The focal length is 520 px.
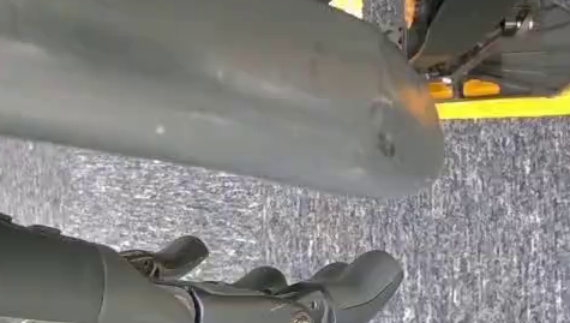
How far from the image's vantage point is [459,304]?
0.679 meters

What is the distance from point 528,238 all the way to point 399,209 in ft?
0.539

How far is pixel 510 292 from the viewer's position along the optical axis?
2.097 ft

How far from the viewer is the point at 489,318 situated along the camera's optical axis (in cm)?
65.6

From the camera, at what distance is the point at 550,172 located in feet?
2.001

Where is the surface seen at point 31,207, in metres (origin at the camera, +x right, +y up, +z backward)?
(-0.560, -0.101, -1.125)

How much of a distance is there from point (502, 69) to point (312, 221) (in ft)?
1.135

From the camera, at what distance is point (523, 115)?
0.624 m

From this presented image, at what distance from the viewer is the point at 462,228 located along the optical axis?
2.202 ft

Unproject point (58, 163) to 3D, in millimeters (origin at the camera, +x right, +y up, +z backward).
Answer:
(-481, -5, -1078)

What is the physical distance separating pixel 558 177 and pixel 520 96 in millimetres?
101

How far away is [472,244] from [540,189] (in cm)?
10.7

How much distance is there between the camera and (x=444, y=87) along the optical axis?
653 millimetres

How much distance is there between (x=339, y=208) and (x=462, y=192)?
0.599 ft

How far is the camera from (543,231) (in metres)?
0.615

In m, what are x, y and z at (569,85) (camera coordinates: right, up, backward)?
(0.318, 0.085, -0.590)

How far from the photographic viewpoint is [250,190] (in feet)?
2.798
